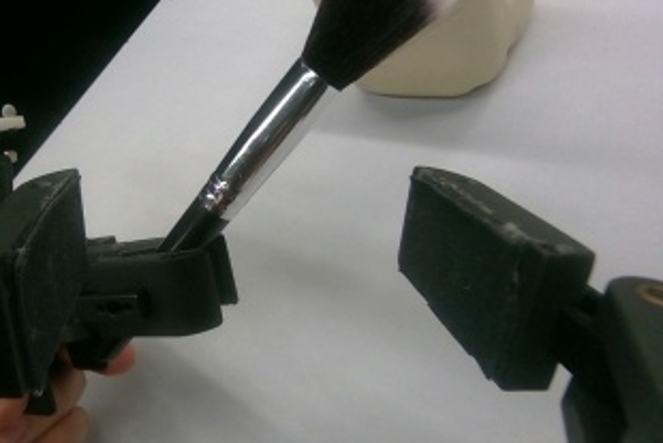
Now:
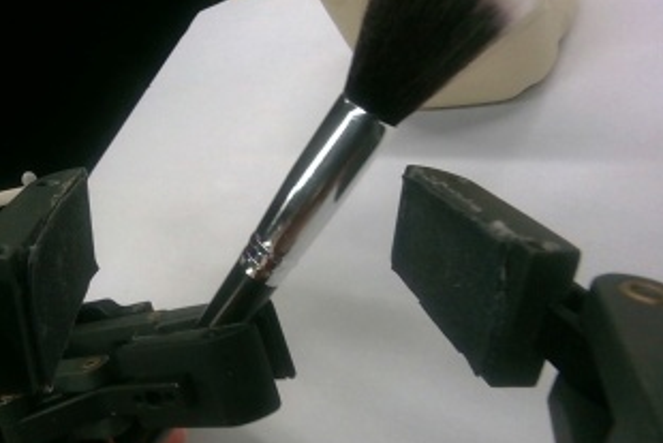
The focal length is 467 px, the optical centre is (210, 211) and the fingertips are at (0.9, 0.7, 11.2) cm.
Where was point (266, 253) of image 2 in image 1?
[223, 190]
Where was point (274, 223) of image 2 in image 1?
[231, 165]
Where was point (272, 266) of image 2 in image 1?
[227, 202]
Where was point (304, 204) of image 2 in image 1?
[259, 149]
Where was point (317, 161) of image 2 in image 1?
[273, 114]
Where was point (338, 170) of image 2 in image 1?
[291, 122]
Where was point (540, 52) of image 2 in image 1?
[490, 56]
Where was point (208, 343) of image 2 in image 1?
[165, 263]
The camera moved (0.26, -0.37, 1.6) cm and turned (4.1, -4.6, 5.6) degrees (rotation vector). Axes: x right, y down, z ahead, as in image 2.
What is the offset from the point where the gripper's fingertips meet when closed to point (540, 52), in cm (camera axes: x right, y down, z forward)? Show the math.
Same point in image 1: (490, 56)
Lens distortion: small
With the camera's turn undone = (490, 56) rotated by (-4.1, 4.6, -5.6) degrees = (520, 56)
Parallax in x = 520 − 540 = -20 px
Pixels from centre = 520 − 210 = 310 px
Depth = (focal length × move right − pixels from centre × move ahead) / parallax = (467 × 0.26 − 310 × 1.6) / (-20) = (121.42 − 496) / (-20) = -374.58 / (-20) = 18.7 cm
Right of the camera ≈ 13.3 cm
Down from the camera ≈ -6.5 cm
From the fingertips = (right, down, depth) − fingertips = (13.3, -6.5, 18.7) − (0.9, 0.7, 11.2) = (12.4, -7.2, 7.5) cm
If I closed now, would that point be between the fingertips? no
